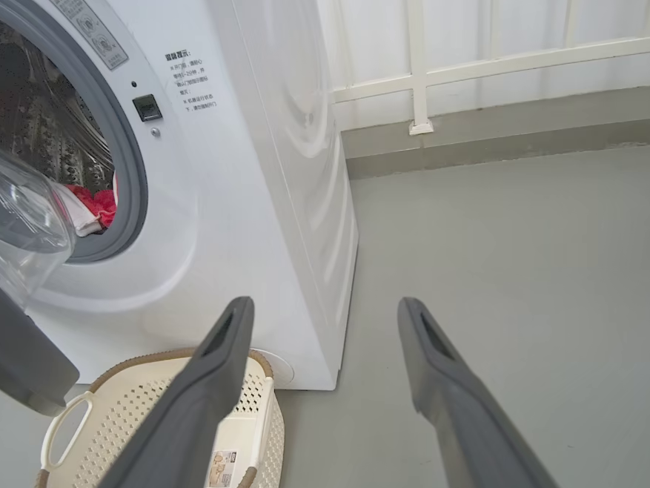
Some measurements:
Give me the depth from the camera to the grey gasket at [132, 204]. 41.2 cm
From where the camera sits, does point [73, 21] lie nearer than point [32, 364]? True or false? false
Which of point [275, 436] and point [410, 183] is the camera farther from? point [410, 183]
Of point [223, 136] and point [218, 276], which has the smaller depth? point [223, 136]
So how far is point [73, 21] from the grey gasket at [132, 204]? 18.4 cm
